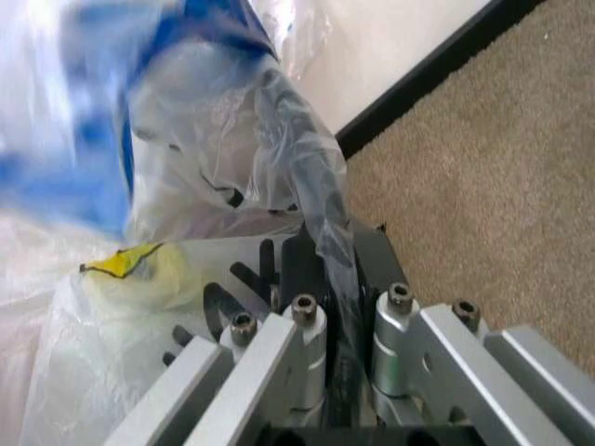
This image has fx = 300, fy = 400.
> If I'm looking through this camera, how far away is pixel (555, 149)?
Approximately 36.2 cm.
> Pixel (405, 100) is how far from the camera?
Approximately 48.5 cm.
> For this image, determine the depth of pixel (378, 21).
Approximately 40.4 cm.
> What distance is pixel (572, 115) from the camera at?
Approximately 36.2 cm.
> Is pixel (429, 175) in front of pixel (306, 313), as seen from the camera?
No.
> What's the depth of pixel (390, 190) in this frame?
Approximately 47.7 cm.
